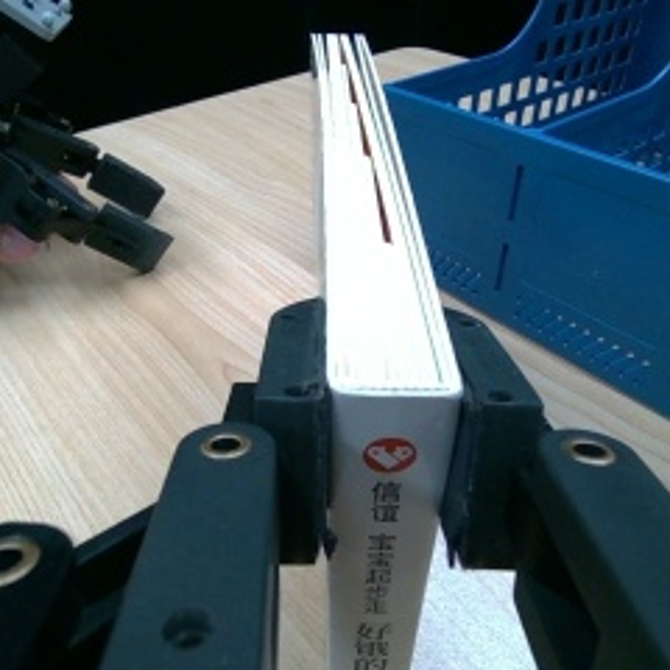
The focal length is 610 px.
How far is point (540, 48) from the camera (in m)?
0.347
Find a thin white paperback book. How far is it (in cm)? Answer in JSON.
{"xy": [395, 386], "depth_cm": 7.8}
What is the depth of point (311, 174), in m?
0.416
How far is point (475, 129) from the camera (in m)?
0.247
